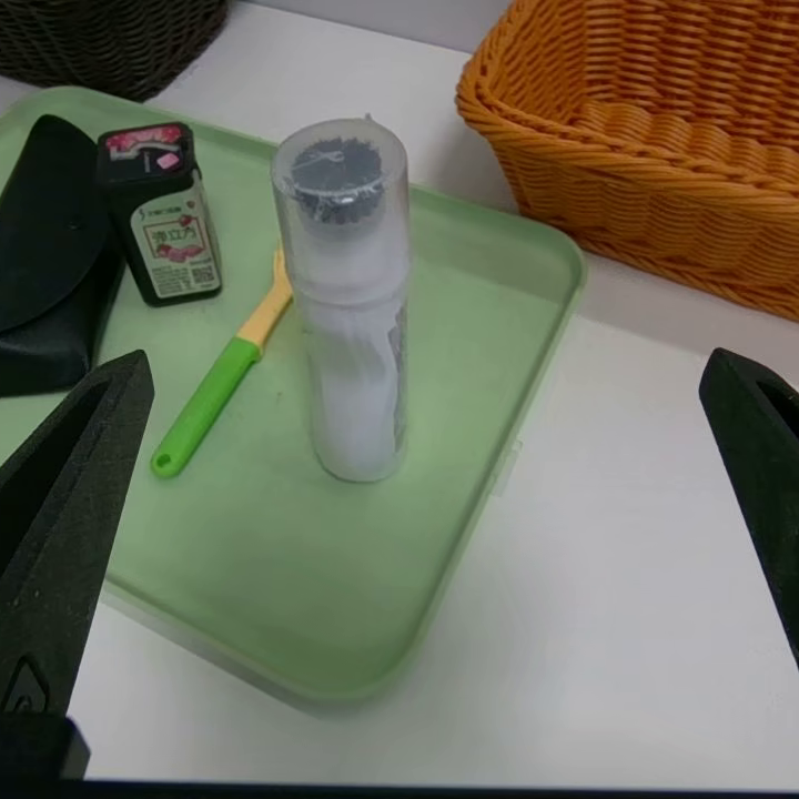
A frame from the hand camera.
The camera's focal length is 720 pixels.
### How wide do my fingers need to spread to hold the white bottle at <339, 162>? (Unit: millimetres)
I'd put it at 34mm.

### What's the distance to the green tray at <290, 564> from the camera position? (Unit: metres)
It's roughly 0.291m from the lens.

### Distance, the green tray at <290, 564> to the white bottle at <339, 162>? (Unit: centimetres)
~16.4cm

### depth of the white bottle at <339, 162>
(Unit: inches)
Estimated at 7.7in.

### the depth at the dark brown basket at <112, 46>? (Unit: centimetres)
Looks like 43.3cm.

